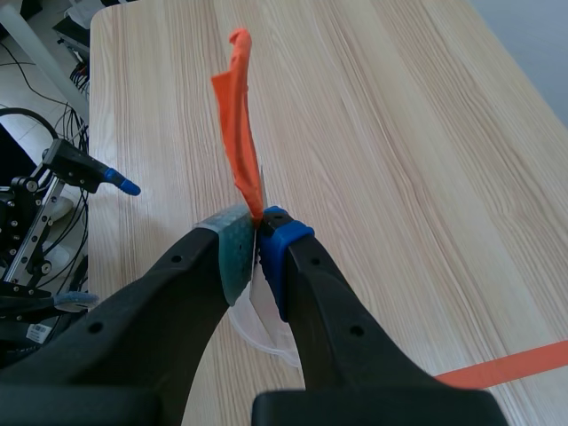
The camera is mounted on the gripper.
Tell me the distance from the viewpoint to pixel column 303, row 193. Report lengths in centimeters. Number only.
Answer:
41.8
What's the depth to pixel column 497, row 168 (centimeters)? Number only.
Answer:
42.1
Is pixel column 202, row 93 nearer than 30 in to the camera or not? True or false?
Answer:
True
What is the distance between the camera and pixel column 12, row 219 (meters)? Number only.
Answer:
0.314
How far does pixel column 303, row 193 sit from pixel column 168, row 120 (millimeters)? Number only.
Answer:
220
